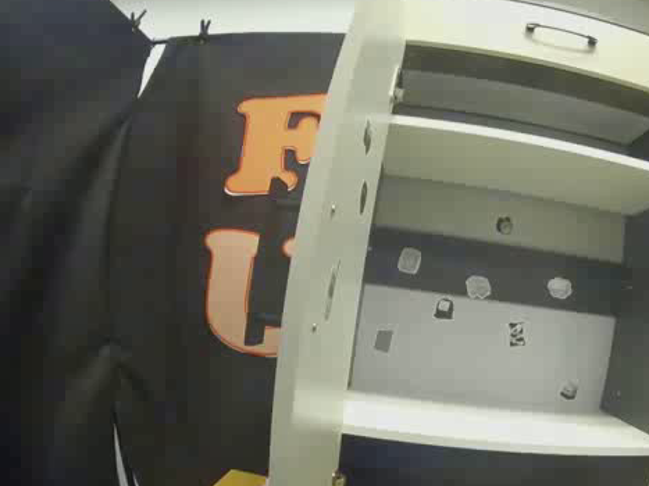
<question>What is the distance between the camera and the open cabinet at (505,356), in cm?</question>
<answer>Roughly 75.1 cm.</answer>
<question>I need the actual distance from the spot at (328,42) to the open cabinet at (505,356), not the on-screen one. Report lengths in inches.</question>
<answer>I'd say 40.8 in.</answer>
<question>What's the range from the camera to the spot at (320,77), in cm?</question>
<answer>It's 112.2 cm away.</answer>
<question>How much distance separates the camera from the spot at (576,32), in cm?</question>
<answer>57.7 cm from the camera.</answer>
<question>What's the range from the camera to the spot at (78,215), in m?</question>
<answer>Maybe 0.894 m.</answer>
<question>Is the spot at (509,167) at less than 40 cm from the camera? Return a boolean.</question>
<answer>False</answer>
